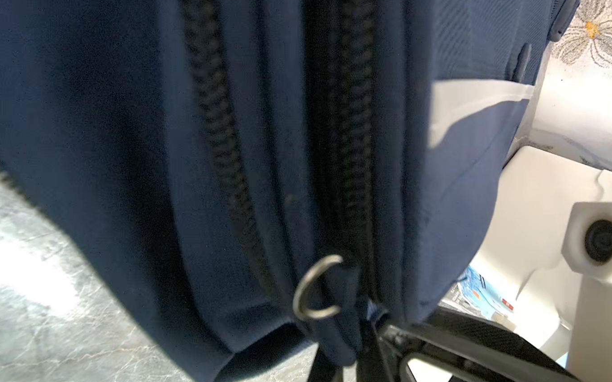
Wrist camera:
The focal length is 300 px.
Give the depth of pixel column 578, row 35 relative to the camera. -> approx. 13.6 inches
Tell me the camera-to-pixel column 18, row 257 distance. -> approx. 4.9 inches
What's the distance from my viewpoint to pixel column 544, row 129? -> approx. 18.4 inches
